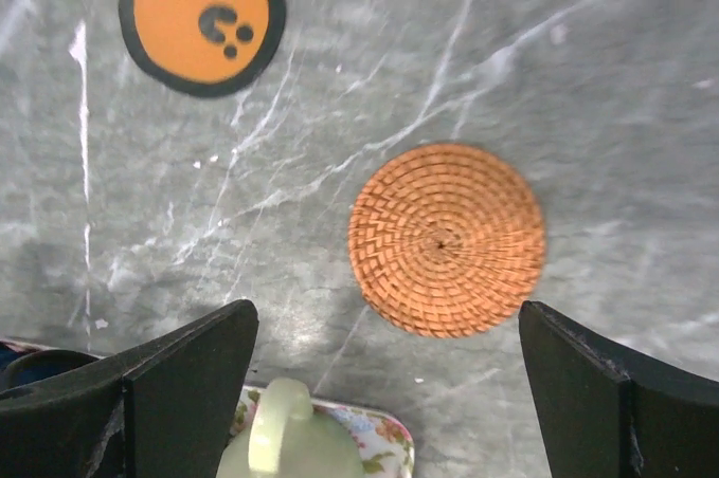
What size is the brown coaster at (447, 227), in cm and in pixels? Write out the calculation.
Actual size ≈ 10.7 cm
Edge pixels: (348, 240), (544, 240)
Size in the image = 544 − 348 = 196 px
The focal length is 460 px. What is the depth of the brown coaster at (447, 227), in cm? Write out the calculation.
Depth = focal length × actual size / size in the image = 460 × 10.7 / 196 = 25.1 cm
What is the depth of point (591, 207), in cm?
24.6
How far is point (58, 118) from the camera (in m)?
0.27
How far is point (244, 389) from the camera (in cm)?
27.7
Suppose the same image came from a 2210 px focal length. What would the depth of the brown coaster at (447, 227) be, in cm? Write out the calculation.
Depth = focal length × actual size / size in the image = 2210 × 10.7 / 196 = 120.6 cm
